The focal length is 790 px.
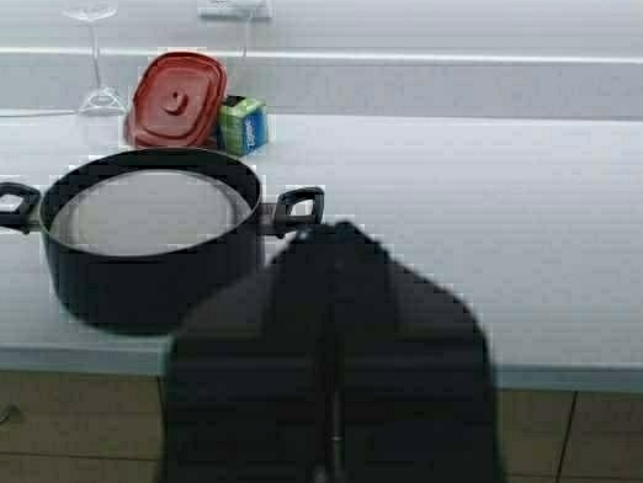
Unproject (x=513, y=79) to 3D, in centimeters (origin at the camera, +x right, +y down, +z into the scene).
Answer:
(28.5, -24.2, 116.0)

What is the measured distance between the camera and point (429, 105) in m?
1.19

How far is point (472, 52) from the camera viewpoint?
1.16 m

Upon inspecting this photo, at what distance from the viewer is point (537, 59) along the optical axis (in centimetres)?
114.2

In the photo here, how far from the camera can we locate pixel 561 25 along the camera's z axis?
1123mm

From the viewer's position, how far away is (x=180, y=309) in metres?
0.76

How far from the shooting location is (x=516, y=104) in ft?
3.87

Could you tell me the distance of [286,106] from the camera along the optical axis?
3.943 ft

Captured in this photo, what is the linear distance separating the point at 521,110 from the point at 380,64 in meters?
0.23

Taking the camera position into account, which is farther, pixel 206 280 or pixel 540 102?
pixel 540 102

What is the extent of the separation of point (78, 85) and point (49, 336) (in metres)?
0.56

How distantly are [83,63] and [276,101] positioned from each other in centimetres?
29.4

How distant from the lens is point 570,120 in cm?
117.7

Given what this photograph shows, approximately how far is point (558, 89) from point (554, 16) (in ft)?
0.36

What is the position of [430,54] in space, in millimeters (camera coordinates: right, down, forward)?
(161, -278, 1161)

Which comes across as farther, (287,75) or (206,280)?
(287,75)
